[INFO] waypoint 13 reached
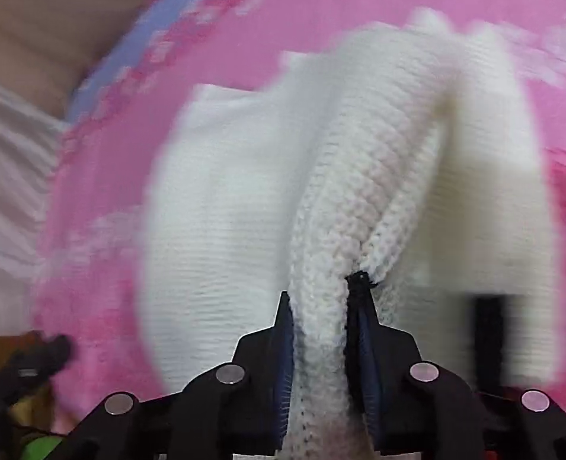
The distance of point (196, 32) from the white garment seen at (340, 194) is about 16 inches.
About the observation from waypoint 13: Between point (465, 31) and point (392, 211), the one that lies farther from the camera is point (465, 31).
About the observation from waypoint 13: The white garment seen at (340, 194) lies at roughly 5 inches from the camera.
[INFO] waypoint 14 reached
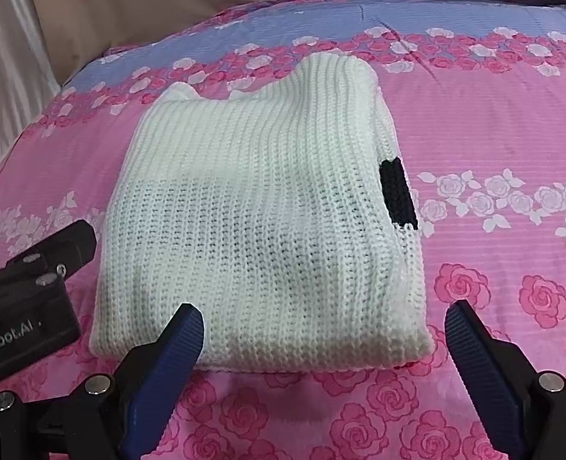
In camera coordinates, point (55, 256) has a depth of 5 inches.
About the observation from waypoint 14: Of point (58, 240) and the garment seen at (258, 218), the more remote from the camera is the garment seen at (258, 218).
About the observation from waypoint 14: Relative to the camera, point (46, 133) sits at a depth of 21 inches.
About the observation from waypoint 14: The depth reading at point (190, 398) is 8 inches.
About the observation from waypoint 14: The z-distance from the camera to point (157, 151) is 10 inches.
